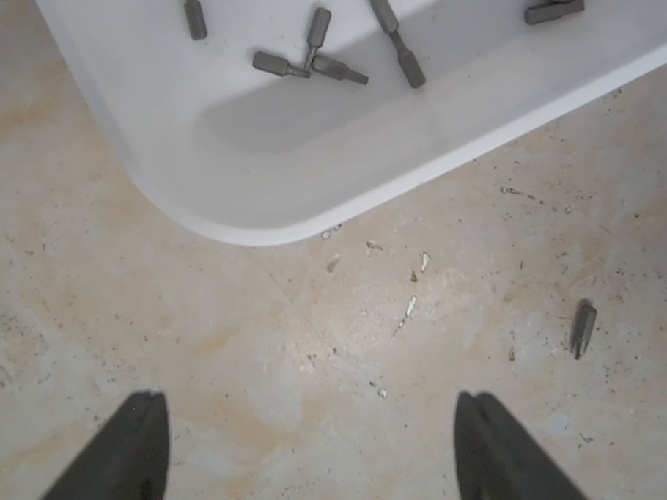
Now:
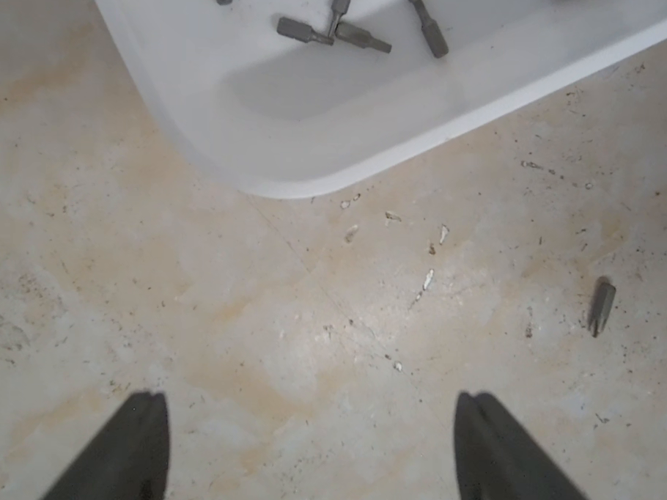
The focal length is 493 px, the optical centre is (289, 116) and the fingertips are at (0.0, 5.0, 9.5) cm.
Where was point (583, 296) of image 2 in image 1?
[564, 319]
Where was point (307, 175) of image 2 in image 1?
[283, 217]
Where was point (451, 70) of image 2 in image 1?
[428, 100]
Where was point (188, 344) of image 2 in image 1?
[172, 377]
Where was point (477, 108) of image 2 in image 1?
[457, 147]
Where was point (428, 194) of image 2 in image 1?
[409, 222]
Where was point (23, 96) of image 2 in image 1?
out of view
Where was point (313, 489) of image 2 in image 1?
out of view
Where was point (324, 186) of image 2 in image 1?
[301, 230]
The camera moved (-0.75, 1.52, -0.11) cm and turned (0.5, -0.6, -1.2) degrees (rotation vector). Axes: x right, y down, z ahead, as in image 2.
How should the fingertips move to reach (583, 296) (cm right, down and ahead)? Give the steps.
In image 1: (564, 319)
Lens distortion: small
With the camera's turn undone = (564, 319) rotated by (-0.5, 0.6, 1.2) degrees = (567, 331)
Parallax in y = 331 − 296 = 35 px
Pixels from centre = 331 − 116 = 215 px
Depth = (focal length × move down − pixels from centre × move ahead) / parallax = (493 × 1.52 − 215 × (-0.11)) / 35 = (749.36 − (-23.65)) / 35 = 773.01 / 35 = 22.1 cm
Right of the camera ≈ 13.2 cm
Down from the camera ≈ 7.6 cm
Offset = (right, down, depth) − fingertips = (13.2, 7.6, 22.1) − (0.0, 5.0, 9.5) = (13.2, 2.6, 12.6) cm
Would the fingertips close on that exact spot? no
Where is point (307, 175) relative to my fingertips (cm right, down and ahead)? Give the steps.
In image 1: (283, 217)
Lens distortion: small
With the camera's turn undone = (283, 217) rotated by (-0.5, 0.6, 1.2) degrees = (286, 221)
Parallax in y = 221 − 175 = 46 px
Pixels from centre = 221 − 116 = 105 px
Depth = (focal length × move down − pixels from centre × move ahead) / parallax = (493 × 1.52 − 105 × (-0.11)) / 46 = (749.36 − (-11.55)) / 46 = 760.91 / 46 = 16.5 cm
Right of the camera = (x − centre x) × depth / focal length = (307 − 289) × 16.5 / 493 = 0.6 cm
Down from the camera = (y − centre y) × depth / focal length = (175 − 116) × 16.5 / 493 = 2.0 cm
Offset = (right, down, depth) − fingertips = (0.6, 2.0, 16.5) − (0.0, 5.0, 9.5) = (0.6, -3.0, 7.0) cm
Would the fingertips close on that exact spot? no
